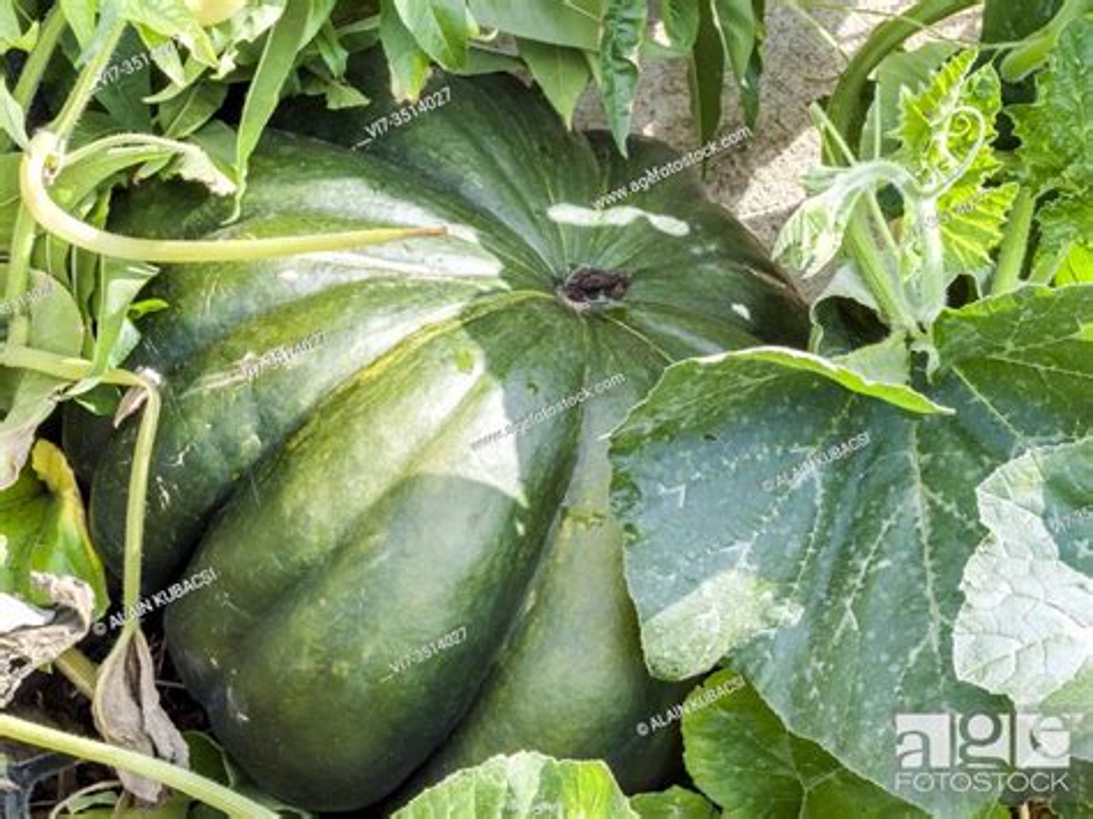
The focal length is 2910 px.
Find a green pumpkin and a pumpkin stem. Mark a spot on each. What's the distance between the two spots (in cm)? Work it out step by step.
Green pumpkin: pixel (418, 444), depth ≈ 133.9 cm
Pumpkin stem: pixel (593, 289), depth ≈ 141.3 cm
Gap in the image plane ≈ 11.0 cm
Depth gap = 141.3 - 133.9 = 7.4 cm
Straight-line distance = √(gap in the image plane² + depth gap²) = √(11.0² + 7.4²) = 13.3 cm
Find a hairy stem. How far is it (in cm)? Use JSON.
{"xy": [171, 248], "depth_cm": 130.8}
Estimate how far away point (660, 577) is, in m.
1.310
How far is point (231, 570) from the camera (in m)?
1.366
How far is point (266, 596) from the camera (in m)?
1.361
